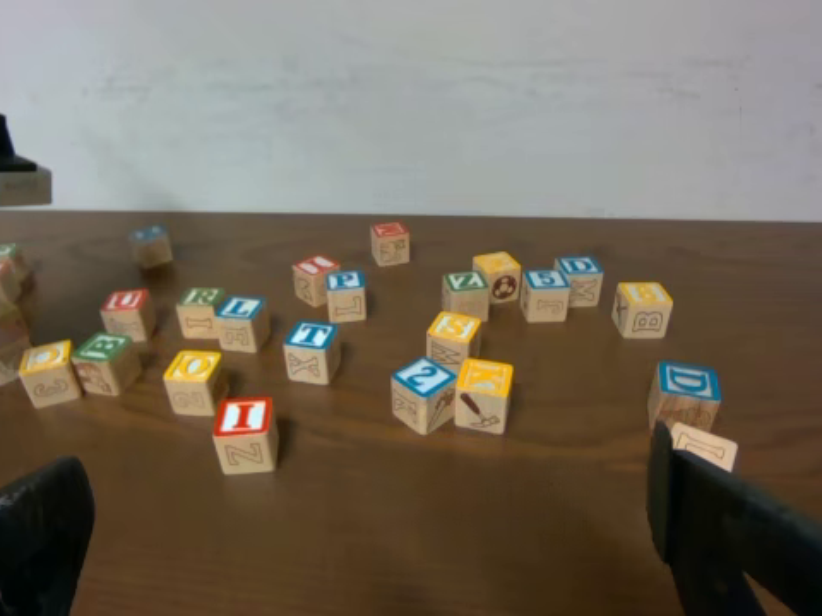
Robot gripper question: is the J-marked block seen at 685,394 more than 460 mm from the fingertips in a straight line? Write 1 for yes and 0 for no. 0
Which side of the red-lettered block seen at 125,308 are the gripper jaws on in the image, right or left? right
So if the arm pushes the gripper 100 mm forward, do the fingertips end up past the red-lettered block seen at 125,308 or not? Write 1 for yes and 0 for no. 0
